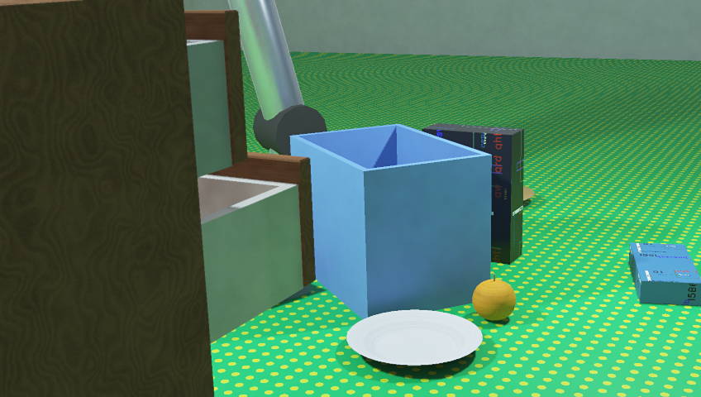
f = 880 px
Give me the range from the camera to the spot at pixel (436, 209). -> Around 1.24 m.
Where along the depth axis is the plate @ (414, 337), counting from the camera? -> Around 1.18 m.
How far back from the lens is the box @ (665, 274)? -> Around 1.29 m.
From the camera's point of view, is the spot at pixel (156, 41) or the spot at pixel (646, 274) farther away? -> The spot at pixel (646, 274).
